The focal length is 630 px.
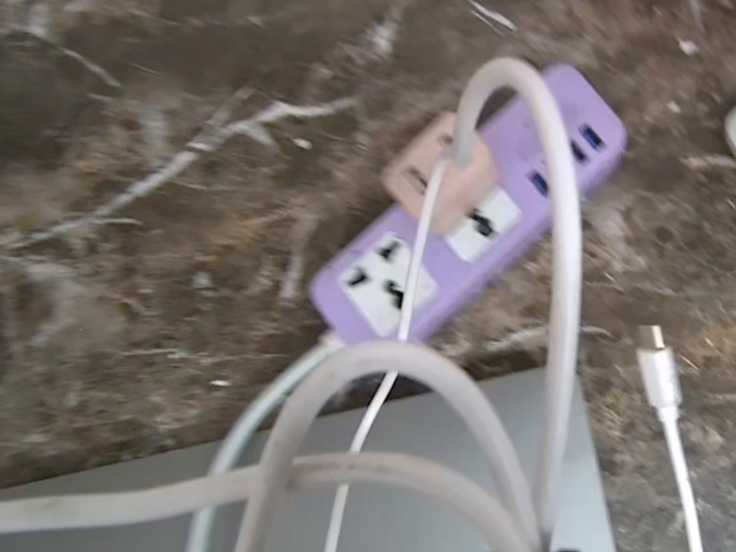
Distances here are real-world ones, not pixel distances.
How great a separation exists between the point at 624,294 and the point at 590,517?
0.097 meters

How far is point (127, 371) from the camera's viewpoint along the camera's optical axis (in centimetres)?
36.2

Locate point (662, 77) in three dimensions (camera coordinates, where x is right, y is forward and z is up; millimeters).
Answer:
(149, 290, 95)

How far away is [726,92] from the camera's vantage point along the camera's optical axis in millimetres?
279

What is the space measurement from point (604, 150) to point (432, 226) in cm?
8.5

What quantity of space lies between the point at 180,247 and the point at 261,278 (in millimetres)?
47

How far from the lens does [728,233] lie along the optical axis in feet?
0.900

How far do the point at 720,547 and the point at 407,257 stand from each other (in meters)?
0.191

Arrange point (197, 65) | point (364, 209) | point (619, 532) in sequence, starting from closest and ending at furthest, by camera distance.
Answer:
1. point (619, 532)
2. point (364, 209)
3. point (197, 65)

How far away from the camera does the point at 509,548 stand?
89mm

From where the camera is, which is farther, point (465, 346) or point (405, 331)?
point (465, 346)

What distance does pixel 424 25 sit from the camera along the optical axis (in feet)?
1.088

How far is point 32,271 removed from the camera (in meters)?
0.385

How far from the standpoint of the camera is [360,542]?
0.996 ft

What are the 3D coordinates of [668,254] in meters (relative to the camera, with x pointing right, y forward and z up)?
(0.146, 0.283, 0.009)

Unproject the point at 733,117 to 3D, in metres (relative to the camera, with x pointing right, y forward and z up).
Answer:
(0.174, 0.266, 0.071)

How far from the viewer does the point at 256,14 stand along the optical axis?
0.361 m

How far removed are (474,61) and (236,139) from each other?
0.435 ft

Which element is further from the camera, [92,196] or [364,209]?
[92,196]

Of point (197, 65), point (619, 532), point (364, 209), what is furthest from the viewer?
point (197, 65)

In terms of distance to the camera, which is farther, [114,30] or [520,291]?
[114,30]

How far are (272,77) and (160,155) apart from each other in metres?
0.071

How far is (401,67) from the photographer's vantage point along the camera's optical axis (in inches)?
13.12
